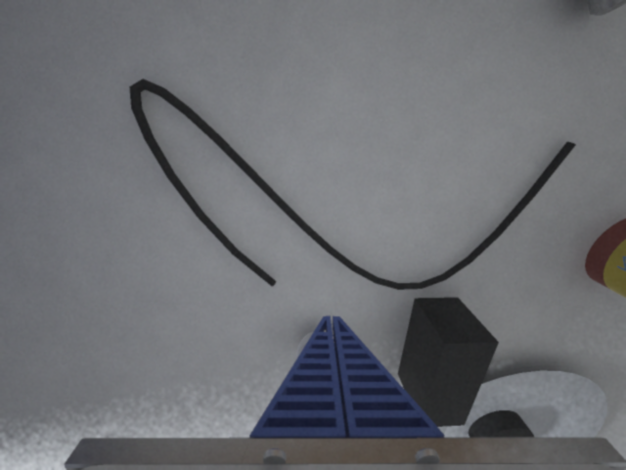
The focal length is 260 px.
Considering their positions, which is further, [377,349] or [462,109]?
[377,349]

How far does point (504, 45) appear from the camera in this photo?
0.16 metres

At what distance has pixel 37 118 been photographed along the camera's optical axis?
15.7 centimetres

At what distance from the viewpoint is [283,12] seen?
14.4 centimetres

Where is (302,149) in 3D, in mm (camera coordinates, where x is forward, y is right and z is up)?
(173, -7, 57)

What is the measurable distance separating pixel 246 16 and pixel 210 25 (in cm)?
2.1

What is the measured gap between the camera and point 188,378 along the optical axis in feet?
0.83

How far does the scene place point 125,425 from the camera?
27.4 cm

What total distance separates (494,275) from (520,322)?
69 millimetres

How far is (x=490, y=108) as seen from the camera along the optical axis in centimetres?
17.0

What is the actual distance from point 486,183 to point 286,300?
0.18 metres

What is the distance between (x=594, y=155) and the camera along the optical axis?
18.7cm

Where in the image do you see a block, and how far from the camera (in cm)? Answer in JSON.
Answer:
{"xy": [445, 358], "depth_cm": 18.9}

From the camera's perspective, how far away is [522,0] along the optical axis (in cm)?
14.8

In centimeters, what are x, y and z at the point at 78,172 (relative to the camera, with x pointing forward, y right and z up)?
(17.1, -15.2, 4.0)

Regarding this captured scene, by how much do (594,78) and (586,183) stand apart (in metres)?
0.07

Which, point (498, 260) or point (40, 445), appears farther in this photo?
point (40, 445)

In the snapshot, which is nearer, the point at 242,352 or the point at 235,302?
the point at 235,302

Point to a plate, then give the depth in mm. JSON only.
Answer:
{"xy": [542, 404], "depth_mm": 298}
